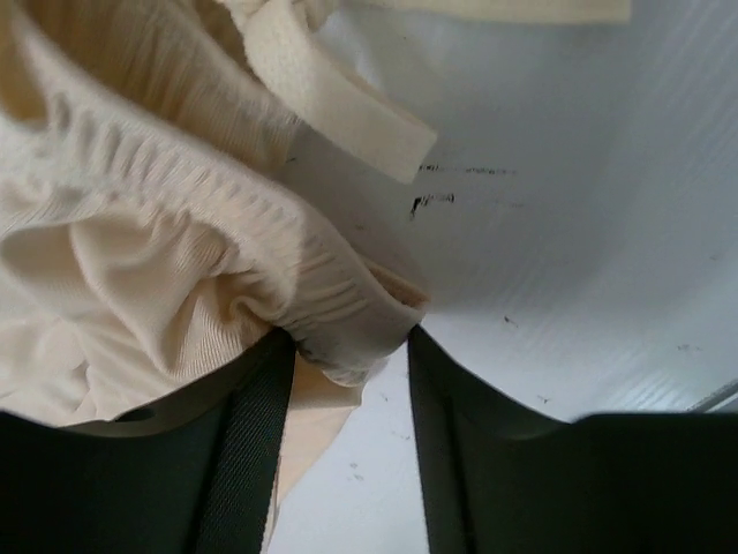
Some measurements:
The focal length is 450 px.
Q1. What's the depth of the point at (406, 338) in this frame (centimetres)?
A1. Depth: 14.5 centimetres.

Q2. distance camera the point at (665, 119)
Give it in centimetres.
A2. 10.1 centimetres, roughly.

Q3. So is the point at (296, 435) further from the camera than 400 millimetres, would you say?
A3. No.

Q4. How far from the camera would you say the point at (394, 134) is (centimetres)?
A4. It's about 9.2 centimetres away.

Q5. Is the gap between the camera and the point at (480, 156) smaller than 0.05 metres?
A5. No.

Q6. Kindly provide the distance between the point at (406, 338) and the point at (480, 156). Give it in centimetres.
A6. Just about 6.0 centimetres.

